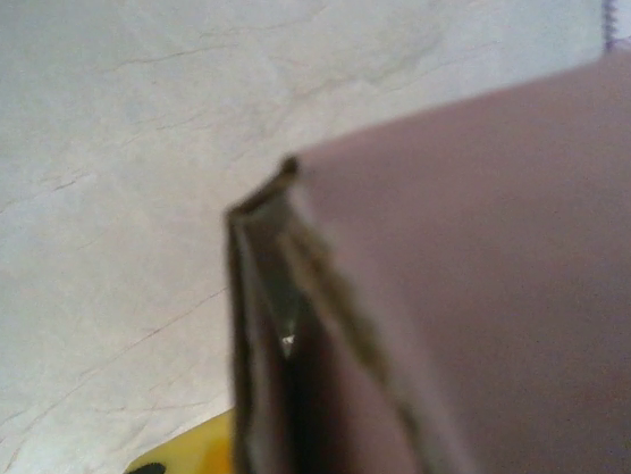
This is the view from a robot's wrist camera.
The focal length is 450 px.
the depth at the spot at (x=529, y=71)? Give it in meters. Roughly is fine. Roughly 0.43 m.
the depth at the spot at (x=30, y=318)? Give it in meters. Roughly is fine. Roughly 0.18 m.
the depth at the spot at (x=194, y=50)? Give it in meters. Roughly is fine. Roughly 0.22 m.
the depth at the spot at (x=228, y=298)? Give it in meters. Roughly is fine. Roughly 0.24 m.
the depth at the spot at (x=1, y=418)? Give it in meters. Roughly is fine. Roughly 0.18 m.
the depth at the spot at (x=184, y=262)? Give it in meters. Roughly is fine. Roughly 0.23 m.
